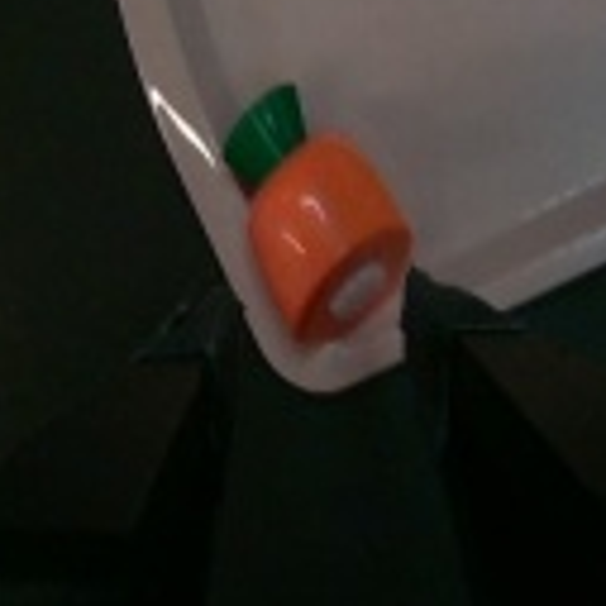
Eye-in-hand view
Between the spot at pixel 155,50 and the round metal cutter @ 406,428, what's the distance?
round metal cutter not visible
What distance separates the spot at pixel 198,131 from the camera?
0.199 m
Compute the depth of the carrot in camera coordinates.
0.178 m
